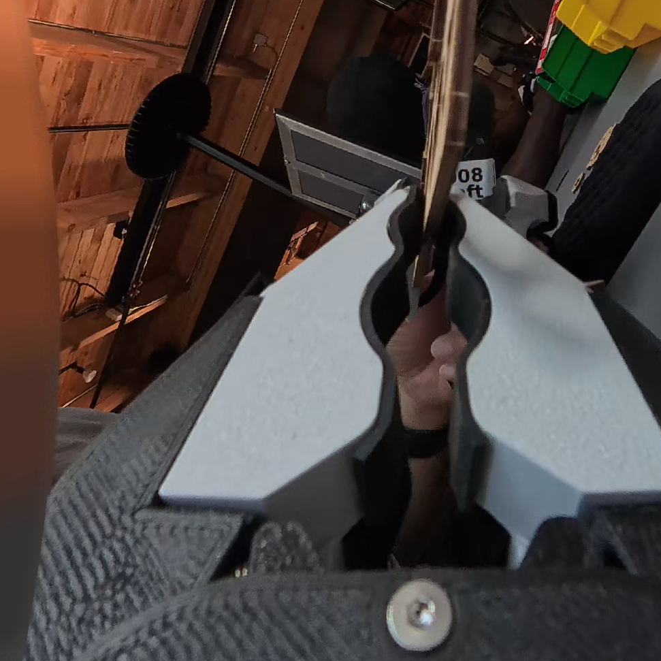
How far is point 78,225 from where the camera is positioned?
4.084 m

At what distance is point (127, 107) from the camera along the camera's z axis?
4217 mm

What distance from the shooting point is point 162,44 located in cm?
399.2

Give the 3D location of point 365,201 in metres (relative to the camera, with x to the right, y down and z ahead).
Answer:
(0.059, -0.204, 0.825)

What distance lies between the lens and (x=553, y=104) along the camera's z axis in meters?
0.967

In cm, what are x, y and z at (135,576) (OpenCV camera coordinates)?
(-1.9, 2.4, 6.7)

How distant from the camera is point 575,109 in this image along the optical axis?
97.9cm

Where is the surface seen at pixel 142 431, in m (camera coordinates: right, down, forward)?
(-0.023, 0.012, 0.081)

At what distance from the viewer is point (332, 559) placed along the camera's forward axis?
0.086 meters

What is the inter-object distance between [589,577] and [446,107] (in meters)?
0.072

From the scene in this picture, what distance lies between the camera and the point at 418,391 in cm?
24.6

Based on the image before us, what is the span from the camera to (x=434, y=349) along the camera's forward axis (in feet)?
0.839

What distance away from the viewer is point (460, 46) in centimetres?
8.1
